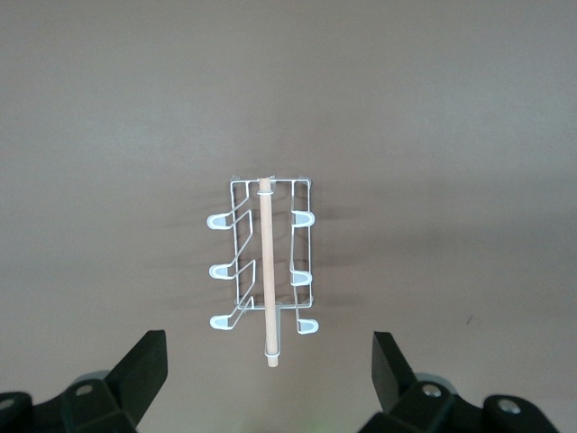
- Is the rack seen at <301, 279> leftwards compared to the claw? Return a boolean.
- False
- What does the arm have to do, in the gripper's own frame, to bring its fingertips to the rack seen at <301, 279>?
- Right 23 mm, down 42 mm, forward 298 mm
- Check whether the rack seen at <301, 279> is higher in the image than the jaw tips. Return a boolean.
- True
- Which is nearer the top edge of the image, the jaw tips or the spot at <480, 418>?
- The jaw tips
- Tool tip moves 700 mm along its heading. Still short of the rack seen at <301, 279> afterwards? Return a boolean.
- False
